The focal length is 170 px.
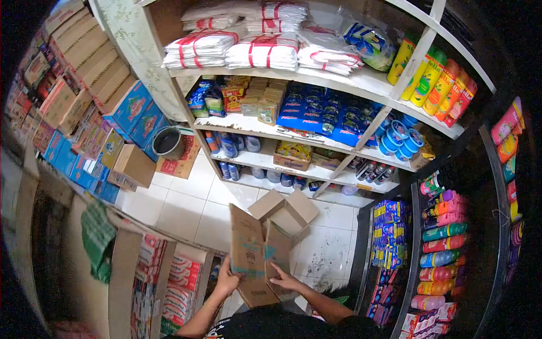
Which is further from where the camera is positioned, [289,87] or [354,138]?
[289,87]

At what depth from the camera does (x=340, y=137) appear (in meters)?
0.703

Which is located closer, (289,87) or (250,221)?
(250,221)

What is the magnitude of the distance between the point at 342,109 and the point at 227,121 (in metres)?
0.551

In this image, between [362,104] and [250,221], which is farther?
[362,104]

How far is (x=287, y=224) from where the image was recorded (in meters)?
1.115

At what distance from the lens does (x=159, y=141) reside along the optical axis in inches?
58.24

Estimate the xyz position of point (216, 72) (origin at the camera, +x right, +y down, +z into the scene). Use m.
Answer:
(-0.158, -0.339, 0.492)

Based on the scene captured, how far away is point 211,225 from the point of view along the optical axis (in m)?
1.365

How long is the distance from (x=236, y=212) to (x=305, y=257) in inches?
35.54

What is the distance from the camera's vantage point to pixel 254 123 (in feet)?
2.589

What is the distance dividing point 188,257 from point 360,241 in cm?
119.1

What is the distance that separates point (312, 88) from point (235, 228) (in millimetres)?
710

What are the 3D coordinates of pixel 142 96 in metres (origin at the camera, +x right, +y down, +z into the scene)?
(-1.079, -0.691, 1.151)

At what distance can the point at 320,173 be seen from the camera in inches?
40.25

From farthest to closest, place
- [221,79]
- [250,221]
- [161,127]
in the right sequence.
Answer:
[161,127], [221,79], [250,221]

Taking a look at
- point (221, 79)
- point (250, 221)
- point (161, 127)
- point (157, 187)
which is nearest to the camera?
point (250, 221)

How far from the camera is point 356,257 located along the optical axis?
1119 mm

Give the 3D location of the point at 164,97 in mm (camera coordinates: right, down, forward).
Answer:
(-891, -683, 1255)

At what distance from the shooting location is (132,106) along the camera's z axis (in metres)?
1.084

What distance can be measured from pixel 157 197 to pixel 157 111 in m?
0.945

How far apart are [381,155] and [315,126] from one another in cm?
35.5

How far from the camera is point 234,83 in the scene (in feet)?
2.328
